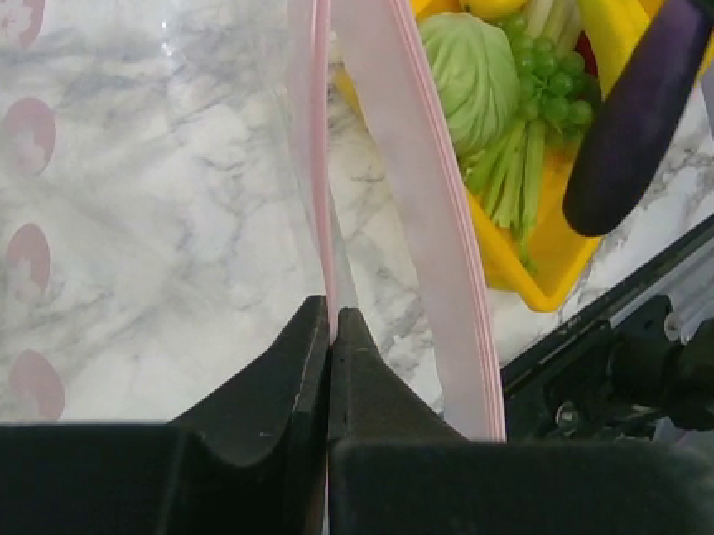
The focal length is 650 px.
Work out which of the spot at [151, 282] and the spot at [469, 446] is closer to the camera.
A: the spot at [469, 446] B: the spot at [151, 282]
A: the spot at [469, 446]

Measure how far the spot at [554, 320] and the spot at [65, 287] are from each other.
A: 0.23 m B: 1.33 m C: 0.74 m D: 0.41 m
D: 0.41 m

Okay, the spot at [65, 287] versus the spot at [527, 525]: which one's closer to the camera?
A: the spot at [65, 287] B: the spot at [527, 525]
B: the spot at [527, 525]

